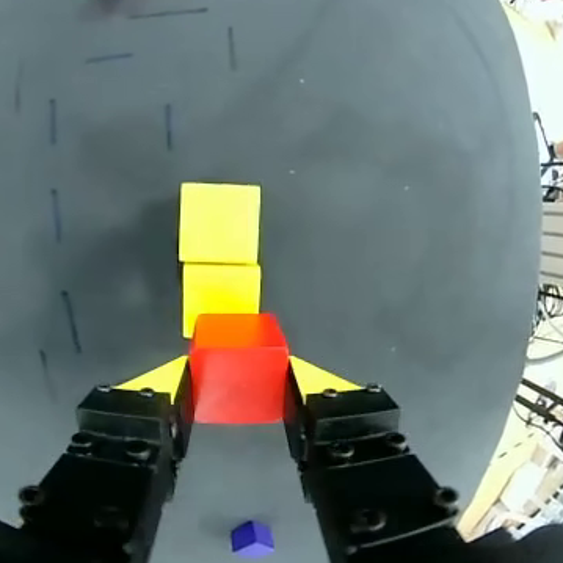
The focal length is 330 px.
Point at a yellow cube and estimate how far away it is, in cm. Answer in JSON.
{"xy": [220, 214], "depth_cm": 12.5}
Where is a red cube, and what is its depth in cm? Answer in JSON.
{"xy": [239, 358], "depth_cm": 9.7}
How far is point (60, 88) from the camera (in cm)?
19.5
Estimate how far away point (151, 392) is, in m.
0.08
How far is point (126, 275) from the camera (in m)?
0.21
